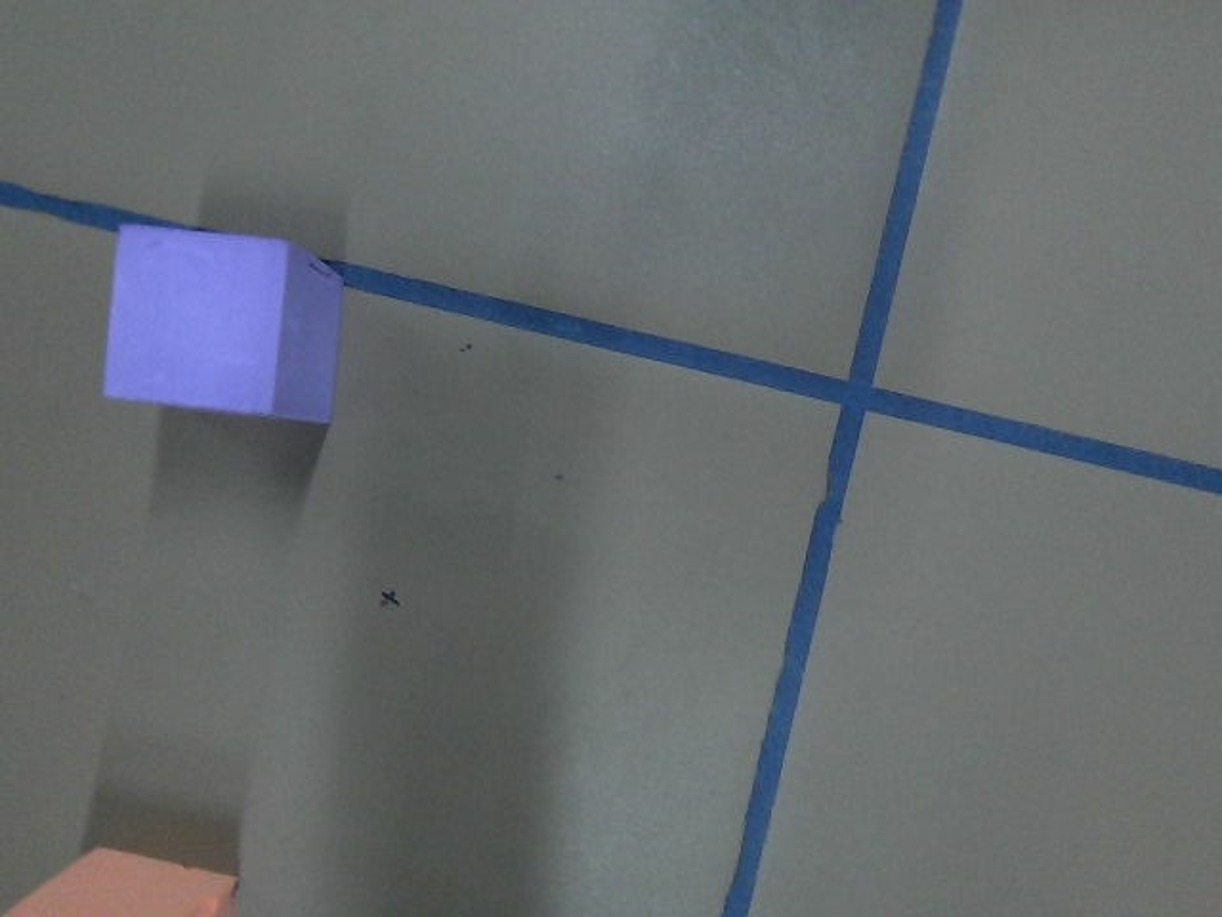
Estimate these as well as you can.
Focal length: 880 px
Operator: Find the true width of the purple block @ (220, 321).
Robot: Approximately 80 millimetres
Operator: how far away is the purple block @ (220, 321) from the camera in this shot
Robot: Approximately 302 millimetres
